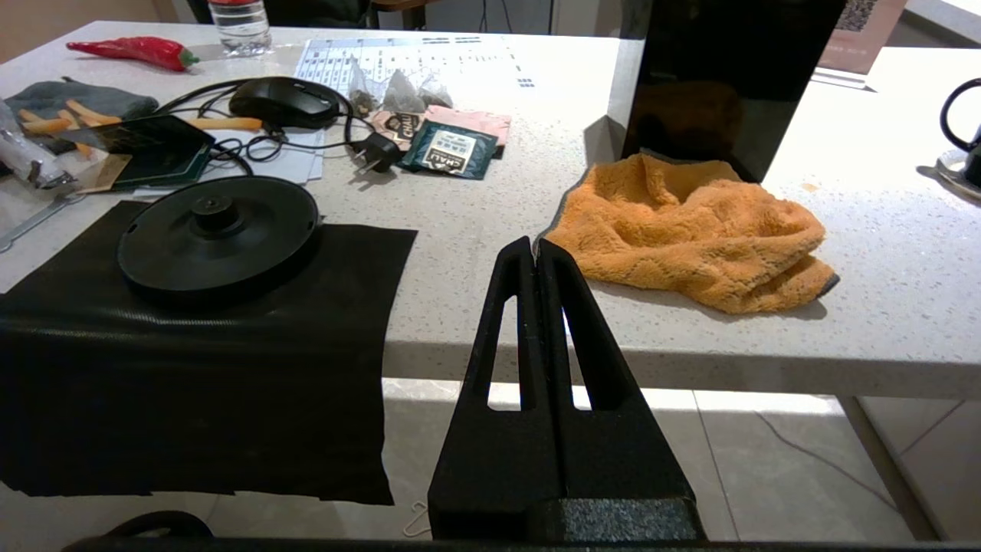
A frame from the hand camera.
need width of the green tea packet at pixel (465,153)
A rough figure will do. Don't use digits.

Three inches.

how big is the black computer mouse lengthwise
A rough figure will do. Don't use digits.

Four inches.

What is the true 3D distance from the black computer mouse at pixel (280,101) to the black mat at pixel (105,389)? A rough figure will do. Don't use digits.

Twelve inches.

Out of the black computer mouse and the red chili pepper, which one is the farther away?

The red chili pepper.

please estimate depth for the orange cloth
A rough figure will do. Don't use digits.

Fifteen inches.

